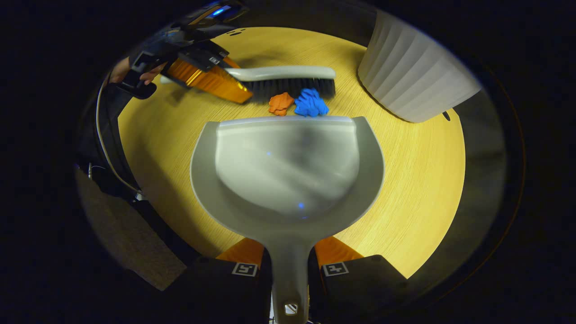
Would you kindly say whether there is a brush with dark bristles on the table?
Yes, there is
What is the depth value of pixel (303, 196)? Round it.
~16 cm.
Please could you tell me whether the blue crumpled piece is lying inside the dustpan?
No, the blue piece is on the table, just beyond the dustpan's edge.
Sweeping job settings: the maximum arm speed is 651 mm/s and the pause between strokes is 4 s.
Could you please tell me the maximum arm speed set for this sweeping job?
The maximum arm speed is set to 651 mm/s.
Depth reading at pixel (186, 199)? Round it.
~18 cm.
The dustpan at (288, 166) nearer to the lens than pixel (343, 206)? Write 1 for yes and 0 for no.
0
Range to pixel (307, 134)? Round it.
~18 cm.
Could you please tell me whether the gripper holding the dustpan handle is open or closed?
Closed on the handle
